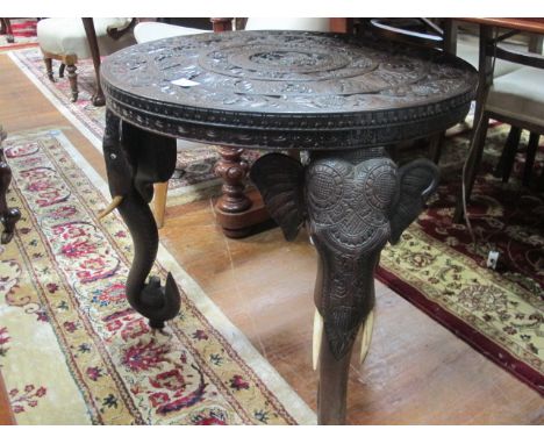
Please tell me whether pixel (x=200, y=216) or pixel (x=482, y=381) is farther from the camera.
Pixel (x=200, y=216)
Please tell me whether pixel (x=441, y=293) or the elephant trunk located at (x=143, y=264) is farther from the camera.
Pixel (x=441, y=293)
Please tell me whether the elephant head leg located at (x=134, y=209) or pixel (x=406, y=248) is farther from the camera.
Pixel (x=406, y=248)
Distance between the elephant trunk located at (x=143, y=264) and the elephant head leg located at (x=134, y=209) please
0.5 feet
